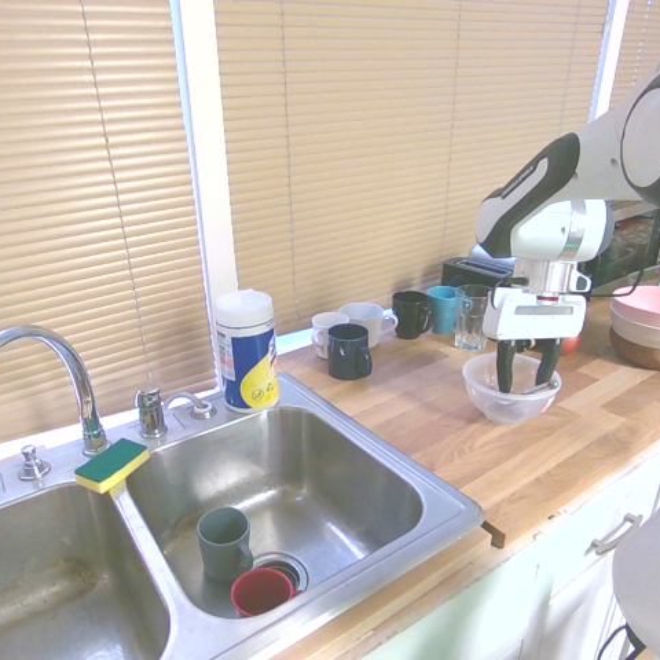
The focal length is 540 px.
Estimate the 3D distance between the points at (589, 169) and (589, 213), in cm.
18.1
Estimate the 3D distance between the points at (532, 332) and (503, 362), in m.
0.065
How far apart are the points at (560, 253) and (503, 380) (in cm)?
22.9
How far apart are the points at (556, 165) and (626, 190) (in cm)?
7.5
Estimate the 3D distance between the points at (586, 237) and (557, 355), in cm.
25.1
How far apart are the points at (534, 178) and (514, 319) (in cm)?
26.8
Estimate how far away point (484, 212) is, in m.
0.769
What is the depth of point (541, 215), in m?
0.738
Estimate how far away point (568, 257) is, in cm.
76.2
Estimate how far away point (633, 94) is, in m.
0.506
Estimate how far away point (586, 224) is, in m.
0.729
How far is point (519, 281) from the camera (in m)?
0.850
